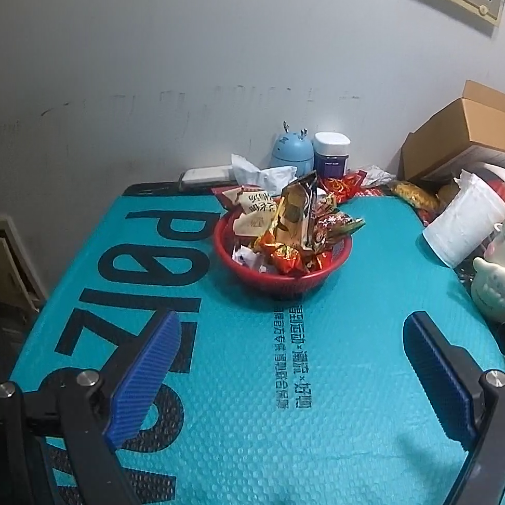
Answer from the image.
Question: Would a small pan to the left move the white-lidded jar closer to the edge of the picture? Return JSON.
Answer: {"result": "yes"}

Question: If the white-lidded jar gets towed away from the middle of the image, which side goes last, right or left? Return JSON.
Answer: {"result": "left"}

